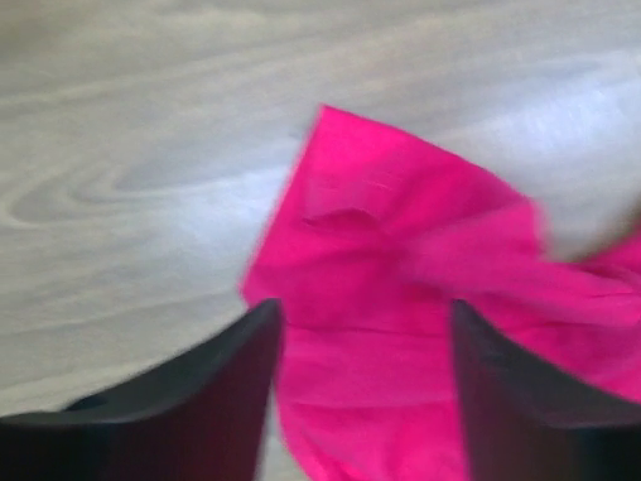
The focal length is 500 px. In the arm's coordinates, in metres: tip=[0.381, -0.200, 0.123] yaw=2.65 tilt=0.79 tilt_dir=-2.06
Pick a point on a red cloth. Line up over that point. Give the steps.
Red cloth: at (389, 229)
Spot straight below the gripper: (374, 269)
Gap right in the image ≈ 0.007 m
Gap up in the image ≈ 0.021 m
Image right, in the arm's axes = (cos(yaw), sin(yaw)) = (cos(2.65), sin(2.65)) = (-0.882, 0.472)
Image up, in the arm's axes = (-sin(yaw), cos(yaw)) = (-0.472, -0.882)
Move = gap right * image right + gap up * image up = 0.007 * (-0.882, 0.472) + 0.021 * (-0.472, -0.882) = (-0.016, -0.015) m
Target = tip + move = (0.381, -0.200) + (-0.016, -0.015) = (0.365, -0.215) m
Distance to move = sqrt((-0.016)^2 + (-0.015)^2) = 0.022 m
Lined up already (within 0.02 m)? 0.022 >= 0.02, so no
